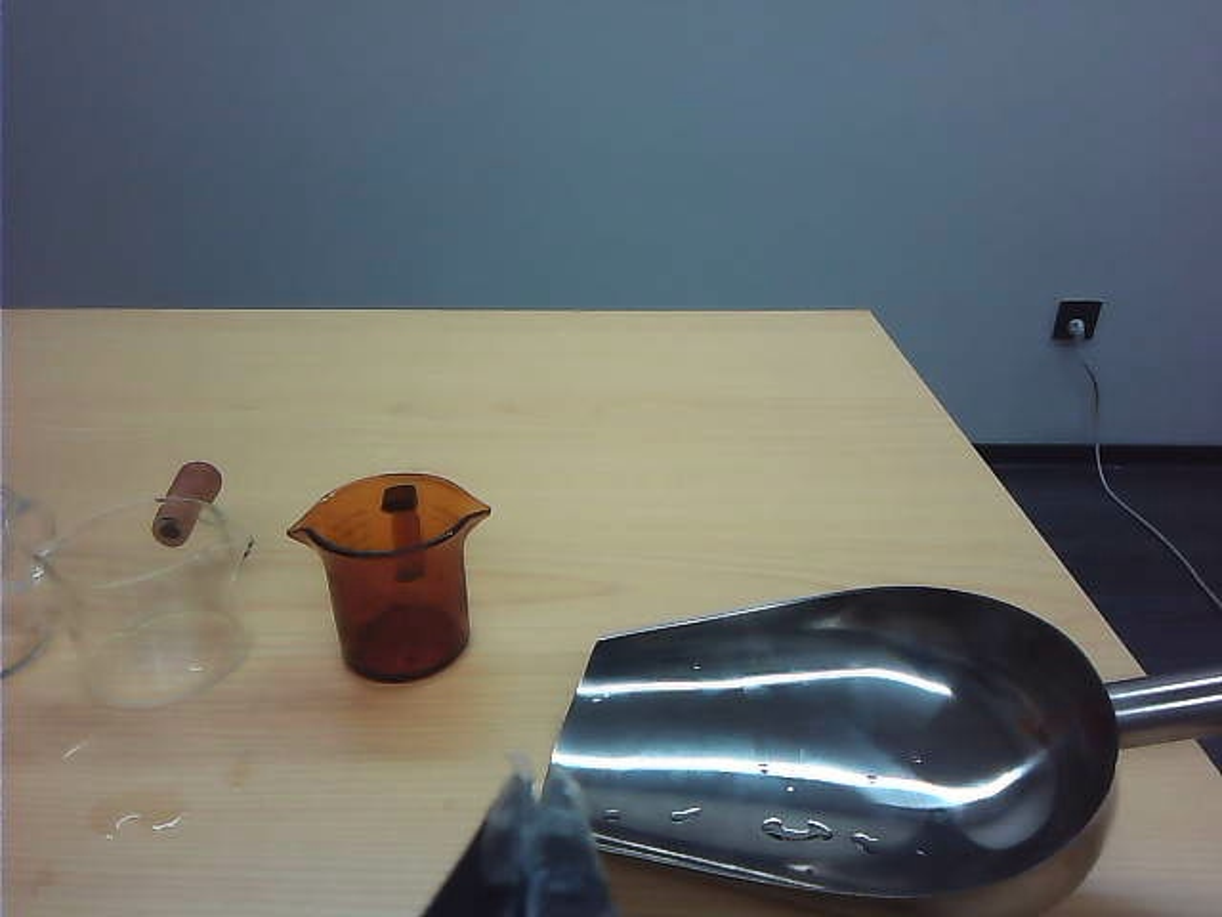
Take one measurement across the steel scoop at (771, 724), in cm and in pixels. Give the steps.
Actual size ~ 16.2 cm
Edges: (574, 693), (1114, 780)
Size in pixels = sqrt((1114 - 574)**2 + (780 - 693)**2) = 547 px
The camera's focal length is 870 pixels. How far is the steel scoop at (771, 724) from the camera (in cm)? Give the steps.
Distance from the camera = focal length * actual size / size in pixels = 870 * 16.2 / 547 = 25.8 cm
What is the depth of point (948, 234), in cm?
177.7
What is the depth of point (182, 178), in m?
1.61
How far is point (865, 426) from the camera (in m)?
0.53
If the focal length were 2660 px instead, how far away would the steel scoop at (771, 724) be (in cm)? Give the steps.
Distance from the camera = focal length * actual size / size in pixels = 2660 * 16.2 / 547 = 78.8 cm
